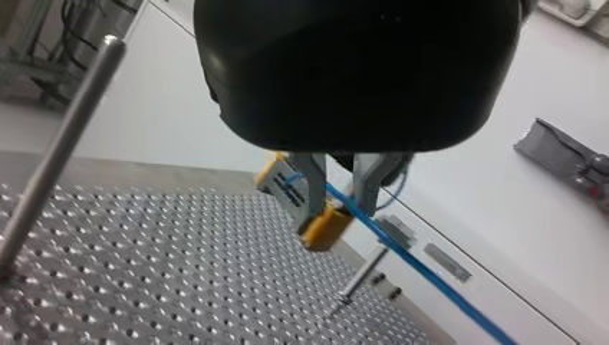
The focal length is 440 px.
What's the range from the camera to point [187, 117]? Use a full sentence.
In camera coordinates, point [187, 117] has a depth of 139.2 centimetres.
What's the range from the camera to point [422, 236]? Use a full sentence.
In camera coordinates, point [422, 236] has a depth of 105.6 centimetres.
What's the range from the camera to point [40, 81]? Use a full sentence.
In camera coordinates, point [40, 81] has a depth of 187.7 centimetres.
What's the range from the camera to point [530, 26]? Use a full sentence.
In camera coordinates, point [530, 26] has a depth of 118.5 centimetres.
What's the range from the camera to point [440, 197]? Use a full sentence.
In camera coordinates, point [440, 197] has a depth of 127.1 centimetres.
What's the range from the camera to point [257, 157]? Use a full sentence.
In camera coordinates, point [257, 157] has a depth of 126.8 centimetres.
